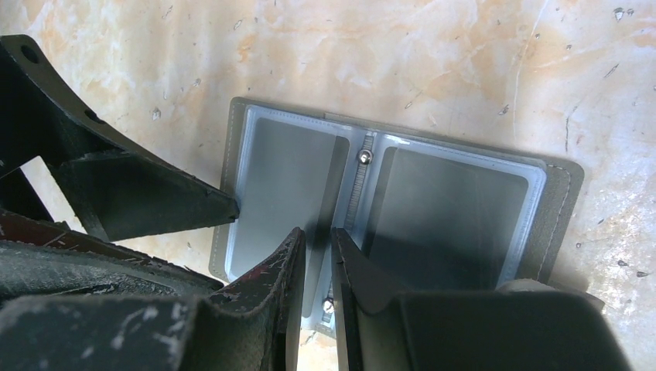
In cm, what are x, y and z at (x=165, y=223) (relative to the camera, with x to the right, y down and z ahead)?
(-8.4, 1.9, 17.1)

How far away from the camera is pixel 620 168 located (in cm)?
10.8

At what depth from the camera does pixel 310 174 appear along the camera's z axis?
0.158 metres

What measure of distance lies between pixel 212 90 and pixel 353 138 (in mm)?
99

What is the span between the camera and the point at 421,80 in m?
0.137

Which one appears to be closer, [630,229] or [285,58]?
[630,229]

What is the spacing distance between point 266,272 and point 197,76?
153 millimetres

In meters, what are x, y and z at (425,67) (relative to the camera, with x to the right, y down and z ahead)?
(0.040, -0.049, 0.137)

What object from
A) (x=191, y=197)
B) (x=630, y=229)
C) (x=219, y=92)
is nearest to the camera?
(x=630, y=229)

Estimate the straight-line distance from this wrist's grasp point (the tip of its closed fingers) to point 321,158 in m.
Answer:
0.034

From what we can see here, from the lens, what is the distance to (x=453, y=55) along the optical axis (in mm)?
131

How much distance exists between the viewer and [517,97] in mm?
121

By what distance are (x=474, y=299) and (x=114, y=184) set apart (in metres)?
0.170

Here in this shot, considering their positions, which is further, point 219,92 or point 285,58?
point 219,92

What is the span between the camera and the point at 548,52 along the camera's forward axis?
0.381ft

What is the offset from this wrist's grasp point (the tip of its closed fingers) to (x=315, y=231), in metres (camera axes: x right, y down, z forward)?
(-0.002, 0.000, 0.010)

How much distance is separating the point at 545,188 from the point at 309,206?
96 mm

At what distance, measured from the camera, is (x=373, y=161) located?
144 millimetres

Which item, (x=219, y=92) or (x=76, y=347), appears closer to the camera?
(x=76, y=347)

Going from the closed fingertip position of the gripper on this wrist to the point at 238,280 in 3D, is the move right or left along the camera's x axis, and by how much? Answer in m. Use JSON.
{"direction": "left", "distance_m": 0.020}

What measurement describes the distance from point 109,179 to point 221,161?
0.057 m

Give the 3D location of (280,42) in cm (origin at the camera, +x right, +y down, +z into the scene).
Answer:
(-2.4, -7.4, 17.0)

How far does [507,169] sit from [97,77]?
286mm

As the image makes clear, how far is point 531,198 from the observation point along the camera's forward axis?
0.382 feet

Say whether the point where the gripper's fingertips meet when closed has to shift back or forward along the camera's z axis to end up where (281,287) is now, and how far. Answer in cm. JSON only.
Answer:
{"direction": "back", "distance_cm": 6.6}

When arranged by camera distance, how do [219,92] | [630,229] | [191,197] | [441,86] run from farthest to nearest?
1. [219,92]
2. [191,197]
3. [441,86]
4. [630,229]

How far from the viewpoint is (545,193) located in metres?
0.116
